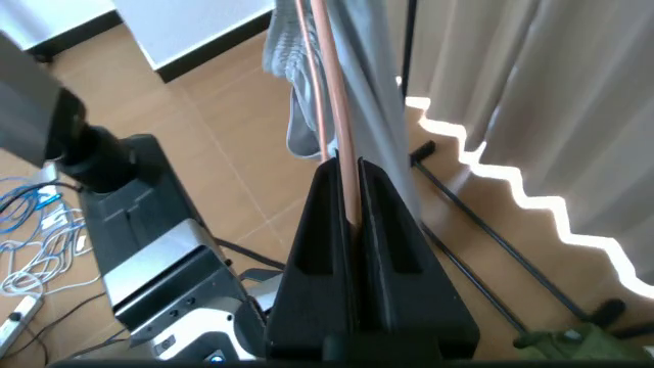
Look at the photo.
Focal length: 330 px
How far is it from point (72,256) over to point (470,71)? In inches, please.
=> around 65.4 inches
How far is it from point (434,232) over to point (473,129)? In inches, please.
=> around 14.8 inches
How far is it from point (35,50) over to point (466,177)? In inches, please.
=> around 107.1 inches
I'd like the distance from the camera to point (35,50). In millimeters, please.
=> around 2147 millimeters
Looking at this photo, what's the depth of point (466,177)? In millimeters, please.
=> around 1177 millimeters
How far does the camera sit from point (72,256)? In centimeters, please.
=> around 137.3 centimeters
